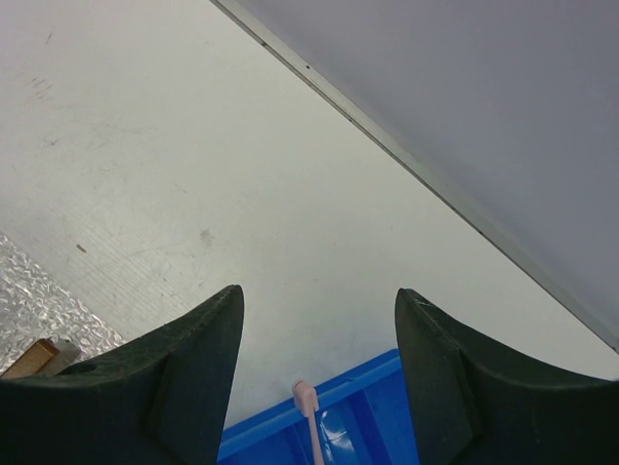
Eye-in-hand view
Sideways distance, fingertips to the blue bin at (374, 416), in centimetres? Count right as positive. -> +5.6
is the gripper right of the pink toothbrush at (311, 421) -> Yes.
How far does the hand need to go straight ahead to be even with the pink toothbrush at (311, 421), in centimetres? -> 3.4
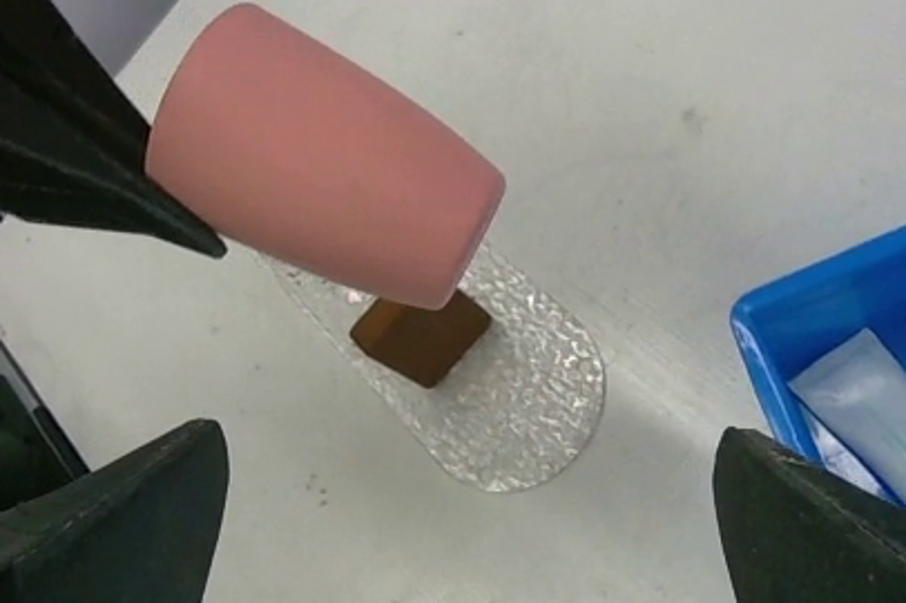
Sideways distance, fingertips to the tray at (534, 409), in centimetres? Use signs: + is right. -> +3.2
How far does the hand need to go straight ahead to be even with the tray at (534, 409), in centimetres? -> 21.4
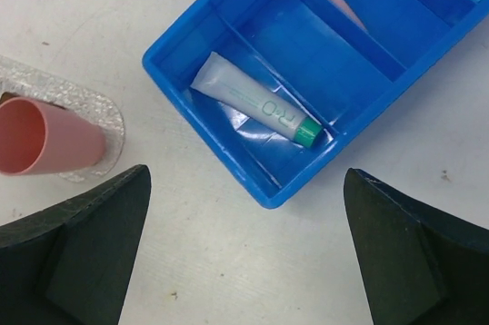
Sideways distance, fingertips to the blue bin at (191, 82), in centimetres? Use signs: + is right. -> -6.9
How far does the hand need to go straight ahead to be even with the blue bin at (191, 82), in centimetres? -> 23.3
